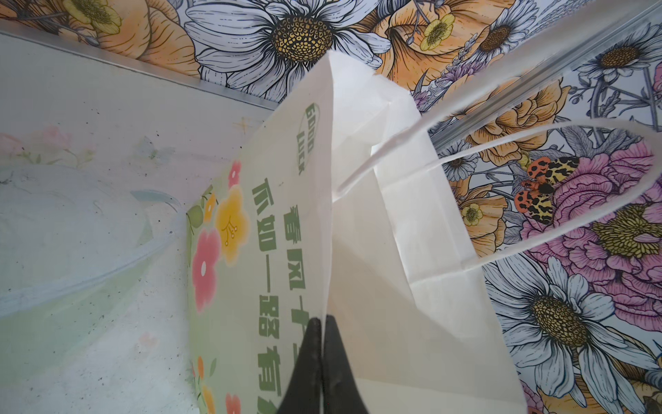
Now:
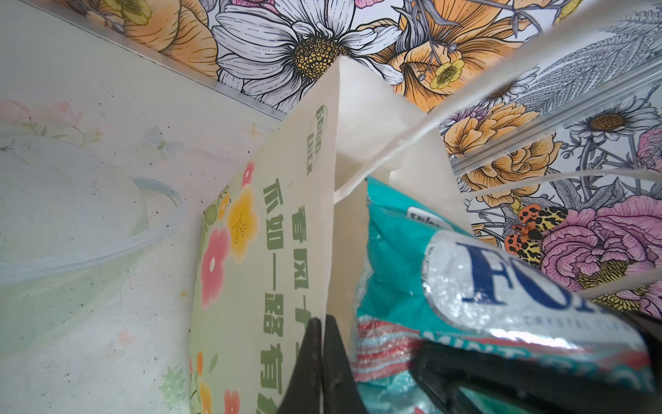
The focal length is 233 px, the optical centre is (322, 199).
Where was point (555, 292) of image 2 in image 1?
moved
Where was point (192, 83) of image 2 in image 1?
[175, 86]
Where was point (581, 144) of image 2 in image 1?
[591, 85]
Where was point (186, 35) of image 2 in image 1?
[159, 36]
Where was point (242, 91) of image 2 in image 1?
[227, 85]
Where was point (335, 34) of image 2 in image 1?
[312, 9]
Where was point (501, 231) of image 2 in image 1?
[510, 189]
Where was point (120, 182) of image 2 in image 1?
[119, 197]
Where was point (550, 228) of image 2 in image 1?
[561, 180]
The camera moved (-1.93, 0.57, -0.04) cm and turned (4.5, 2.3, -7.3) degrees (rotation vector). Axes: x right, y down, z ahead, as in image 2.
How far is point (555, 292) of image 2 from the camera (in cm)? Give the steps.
Same point in image 1: it moved, so can't triangulate
Depth by eye ~ 9.2 cm
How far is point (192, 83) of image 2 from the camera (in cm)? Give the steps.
Same point in image 1: (175, 86)
Lens distortion: small, but non-square pixels can throw off triangulation
Depth by eye ~ 38.3 cm
